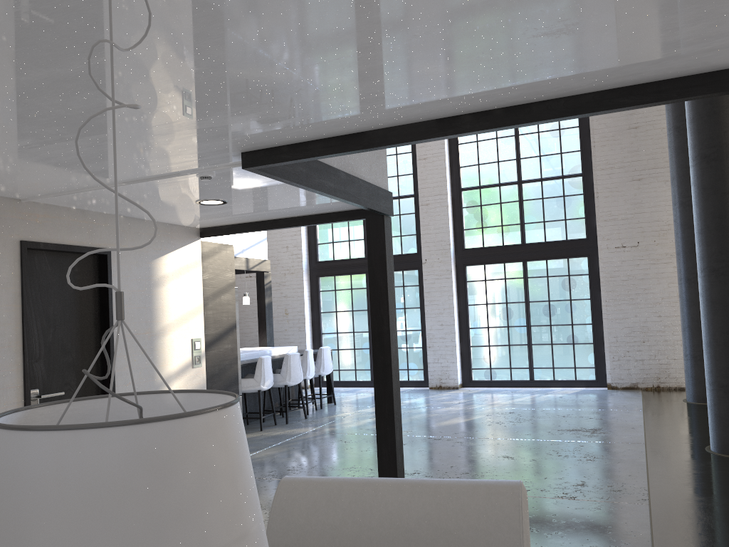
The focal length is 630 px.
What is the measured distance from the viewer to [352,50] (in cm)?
201

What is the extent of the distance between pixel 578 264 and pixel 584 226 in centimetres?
66

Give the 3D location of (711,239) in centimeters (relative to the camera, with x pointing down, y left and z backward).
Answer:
(-40, -317, -576)

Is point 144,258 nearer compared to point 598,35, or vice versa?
point 598,35

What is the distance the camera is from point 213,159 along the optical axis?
330 cm

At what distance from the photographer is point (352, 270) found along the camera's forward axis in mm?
12378

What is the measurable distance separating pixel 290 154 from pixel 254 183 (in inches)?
36.2

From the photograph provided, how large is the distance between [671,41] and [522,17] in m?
0.59

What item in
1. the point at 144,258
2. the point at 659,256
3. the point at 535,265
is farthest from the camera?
the point at 535,265

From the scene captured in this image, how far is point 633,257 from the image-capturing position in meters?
10.1

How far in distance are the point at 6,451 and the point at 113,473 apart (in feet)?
0.46

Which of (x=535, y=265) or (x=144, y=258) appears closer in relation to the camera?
(x=144, y=258)

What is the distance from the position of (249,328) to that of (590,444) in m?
8.10

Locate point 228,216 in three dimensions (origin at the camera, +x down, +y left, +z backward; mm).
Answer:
(-545, 1109, -5134)

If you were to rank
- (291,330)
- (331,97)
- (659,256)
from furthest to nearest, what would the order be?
1. (291,330)
2. (659,256)
3. (331,97)

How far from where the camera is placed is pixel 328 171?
3.99 metres

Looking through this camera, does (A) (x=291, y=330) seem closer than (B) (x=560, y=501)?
No

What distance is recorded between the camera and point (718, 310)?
572 cm

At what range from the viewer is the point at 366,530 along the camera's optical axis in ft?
7.74

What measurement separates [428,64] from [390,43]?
0.75 feet

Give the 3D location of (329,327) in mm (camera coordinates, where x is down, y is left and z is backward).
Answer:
(893, 689, -12606)

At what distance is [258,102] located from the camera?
8.07ft

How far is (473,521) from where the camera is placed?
2.29 metres
